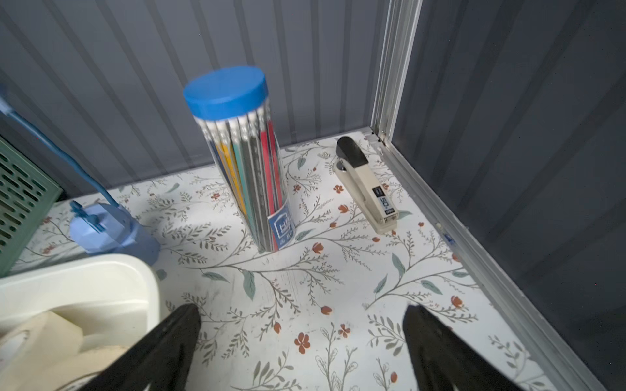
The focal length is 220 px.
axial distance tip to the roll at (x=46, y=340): 5.8 cm.
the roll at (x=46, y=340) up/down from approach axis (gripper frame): Down by 11.3 cm.
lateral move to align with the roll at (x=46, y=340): Left by 23.5 cm.
